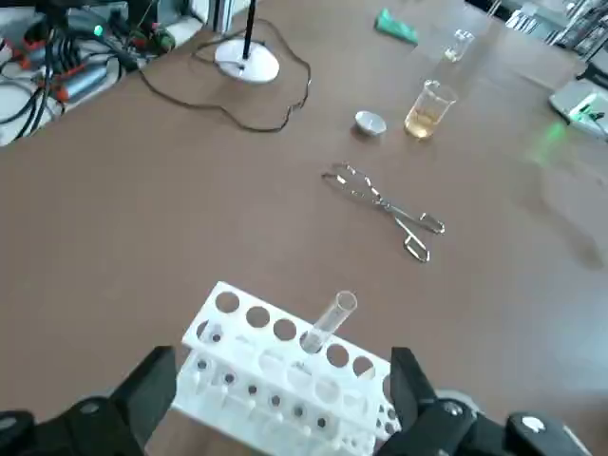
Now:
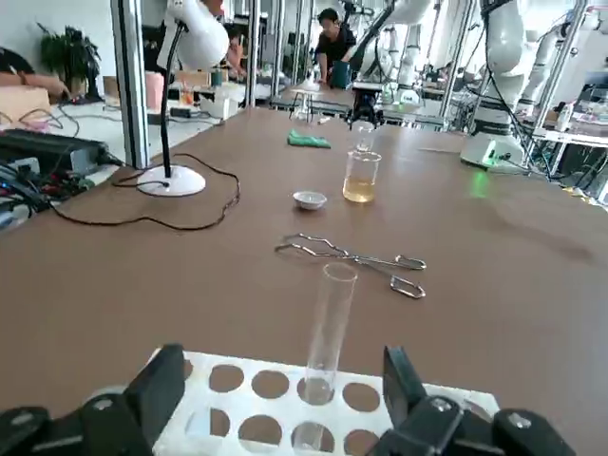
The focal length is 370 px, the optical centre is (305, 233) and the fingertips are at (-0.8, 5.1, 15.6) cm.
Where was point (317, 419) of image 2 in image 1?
[306, 362]
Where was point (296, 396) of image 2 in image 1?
[298, 343]
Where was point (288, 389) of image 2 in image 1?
[294, 336]
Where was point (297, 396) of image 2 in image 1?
[298, 343]
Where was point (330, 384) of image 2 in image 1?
[322, 340]
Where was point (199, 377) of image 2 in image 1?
[241, 312]
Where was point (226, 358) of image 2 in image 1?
[260, 301]
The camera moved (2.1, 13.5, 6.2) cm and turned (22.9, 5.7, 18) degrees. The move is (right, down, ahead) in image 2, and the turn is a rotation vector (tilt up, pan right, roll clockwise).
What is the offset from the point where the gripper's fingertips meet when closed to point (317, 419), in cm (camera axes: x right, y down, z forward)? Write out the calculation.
In image 1: (306, 362)
Lens distortion: small
Corrected for the turn = (306, 362) rotated by (-22.9, -5.7, -18) degrees = (343, 562)
Disparity in y = 562 - 419 = 143 px
Pixels from centre = 562 - 233 = 329 px
Depth = (focal length * move down - pixels from centre * move ahead) / disparity = (370 * 13.5 - 329 * 6.2) / 143 = (4995 - 2039.8) / 143 = 2955.2 / 143 = 20.7 cm
Right of the camera = (x - centre x) * depth / focal length = (317 - 305) * 20.7 / 370 = 0.7 cm
Down from the camera = (y - centre y) * depth / focal length = (419 - 233) * 20.7 / 370 = 10.4 cm
From the fingertips = (right, down, depth) - fingertips = (0.7, 10.4, 20.7) - (-0.8, 5.1, 15.6) = (1.5, 5.3, 5.1) cm
Would closing now pinch that exact spot? no
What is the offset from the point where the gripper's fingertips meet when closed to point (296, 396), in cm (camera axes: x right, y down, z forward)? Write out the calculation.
In image 1: (298, 343)
Lens distortion: small
Corrected for the turn = (298, 343) rotated by (-22.9, -5.7, -18) degrees = (325, 537)
Disparity in y = 537 - 396 = 141 px
Pixels from centre = 537 - 233 = 304 px
Depth = (focal length * move down - pixels from centre * move ahead) / disparity = (370 * 13.5 - 304 * 6.2) / 141 = (4995 - 1884.8) / 141 = 3110.2 / 141 = 22.1 cm
Right of the camera = (x - centre x) * depth / focal length = (296 - 305) * 22.1 / 370 = -0.5 cm
Down from the camera = (y - centre y) * depth / focal length = (396 - 233) * 22.1 / 370 = 9.7 cm
From the fingertips = (right, down, depth) - fingertips = (-0.5, 9.7, 22.1) - (-0.8, 5.1, 15.6) = (0.3, 4.6, 6.5) cm
Would closing now pinch that exact spot? no
